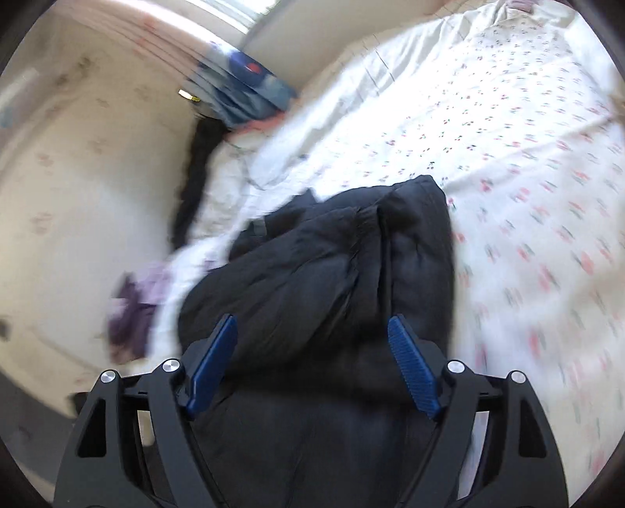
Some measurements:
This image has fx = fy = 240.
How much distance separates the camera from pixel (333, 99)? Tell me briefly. The distance between the lens and pixel (333, 99) is 601 millimetres.
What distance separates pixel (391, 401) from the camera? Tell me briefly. The camera sees pixel (391, 401) at a depth of 144 millimetres.
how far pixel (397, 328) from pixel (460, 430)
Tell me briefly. distance from pixel (397, 328) to pixel (460, 430) is roughly 59 millimetres
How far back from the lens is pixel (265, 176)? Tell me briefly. The range from the camera to pixel (265, 176) is 791 millimetres.
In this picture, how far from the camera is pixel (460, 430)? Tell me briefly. Pixel (460, 430) lies at roughly 42 millimetres from the camera.
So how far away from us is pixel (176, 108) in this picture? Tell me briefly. The camera sees pixel (176, 108) at a depth of 1043 millimetres.
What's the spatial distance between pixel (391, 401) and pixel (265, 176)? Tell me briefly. Between pixel (391, 401) and pixel (265, 176), the distance is 779 millimetres.
